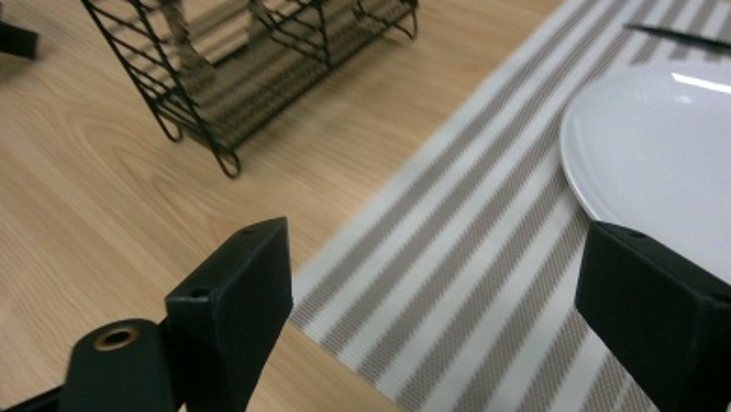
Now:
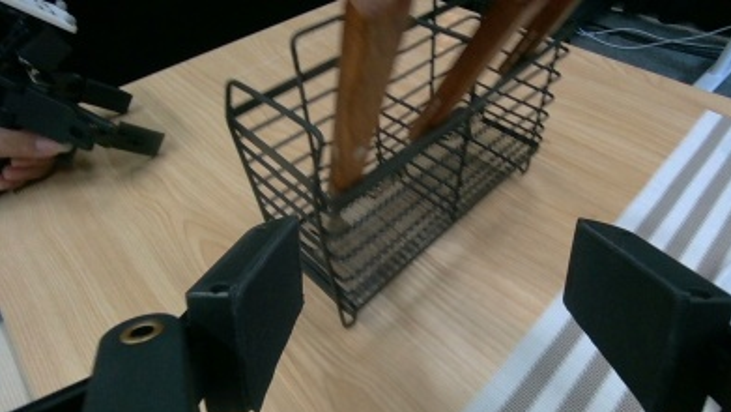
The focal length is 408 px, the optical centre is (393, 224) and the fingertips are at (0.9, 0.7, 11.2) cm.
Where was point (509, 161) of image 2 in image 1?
[385, 23]
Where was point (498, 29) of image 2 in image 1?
out of view
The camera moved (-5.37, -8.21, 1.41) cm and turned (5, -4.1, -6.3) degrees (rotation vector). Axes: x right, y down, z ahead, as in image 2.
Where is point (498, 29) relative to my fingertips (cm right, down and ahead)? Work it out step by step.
Same point in image 1: out of view, so can't triangulate
Depth by eye ~ 12.9 cm
Right of the camera = (x - centre x) * depth / focal length = (498 - 393) * 12.9 / 408 = 3.3 cm
Down from the camera = (y - centre y) * depth / focal length = (29 - 224) * 12.9 / 408 = -6.2 cm
Offset = (right, down, depth) - fingertips = (3.3, -6.2, 12.9) - (0.9, 0.7, 11.2) = (2.4, -6.9, 1.7) cm
Between the fingers? no
